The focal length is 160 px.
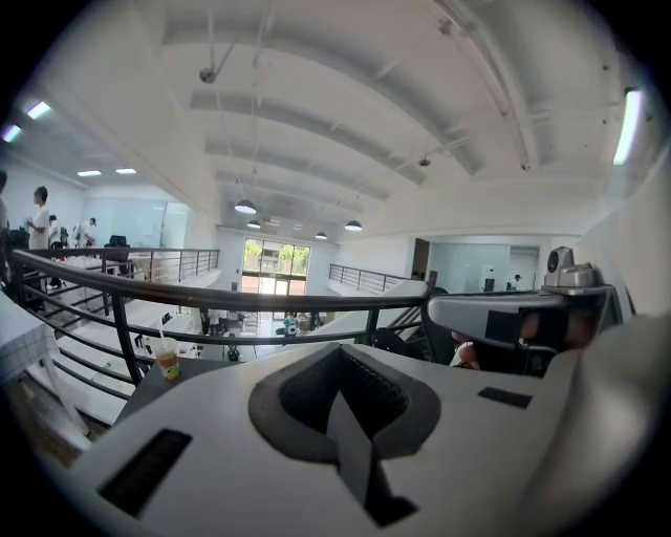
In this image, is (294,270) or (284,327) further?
(294,270)

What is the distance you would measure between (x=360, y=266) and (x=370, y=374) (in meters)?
6.277

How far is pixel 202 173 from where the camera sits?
310.0 centimetres

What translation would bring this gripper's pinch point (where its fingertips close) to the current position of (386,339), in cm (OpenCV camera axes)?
(22.5, 30.8, 60.6)

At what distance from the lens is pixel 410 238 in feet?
14.961

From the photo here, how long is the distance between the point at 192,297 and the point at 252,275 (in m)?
6.453

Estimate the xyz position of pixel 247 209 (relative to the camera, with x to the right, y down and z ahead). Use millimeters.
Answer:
(-2133, -1323, 3330)

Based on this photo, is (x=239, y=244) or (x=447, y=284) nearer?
(x=447, y=284)

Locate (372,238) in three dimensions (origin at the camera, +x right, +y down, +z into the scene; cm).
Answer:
(127.4, -100.1, 580.3)

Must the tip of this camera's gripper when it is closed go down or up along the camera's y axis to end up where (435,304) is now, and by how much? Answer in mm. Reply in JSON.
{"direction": "up", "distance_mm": 25}

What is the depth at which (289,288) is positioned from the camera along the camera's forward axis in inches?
263.81

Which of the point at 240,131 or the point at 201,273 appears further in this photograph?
the point at 201,273

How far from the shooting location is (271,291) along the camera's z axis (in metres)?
6.452

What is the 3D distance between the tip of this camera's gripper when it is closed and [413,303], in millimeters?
1154

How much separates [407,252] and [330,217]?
144.23 inches

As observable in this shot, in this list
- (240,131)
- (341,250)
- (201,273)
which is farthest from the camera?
(341,250)

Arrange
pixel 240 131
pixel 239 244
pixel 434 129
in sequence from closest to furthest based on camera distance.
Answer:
pixel 434 129 < pixel 240 131 < pixel 239 244

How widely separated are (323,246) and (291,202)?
2.335m

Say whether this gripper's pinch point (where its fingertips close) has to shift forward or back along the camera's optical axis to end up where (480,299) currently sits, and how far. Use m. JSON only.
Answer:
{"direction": "back", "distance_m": 0.033}

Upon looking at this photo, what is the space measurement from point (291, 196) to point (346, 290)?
159.40 inches

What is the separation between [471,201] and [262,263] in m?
7.226

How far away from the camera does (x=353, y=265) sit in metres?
6.591

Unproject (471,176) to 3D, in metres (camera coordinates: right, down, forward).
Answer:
(3.093, -2.071, 2.771)

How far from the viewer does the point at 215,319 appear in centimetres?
496.4

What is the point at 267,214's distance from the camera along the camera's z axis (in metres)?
5.967

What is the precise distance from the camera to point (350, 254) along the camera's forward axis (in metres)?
6.833

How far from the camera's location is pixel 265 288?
638.0 centimetres
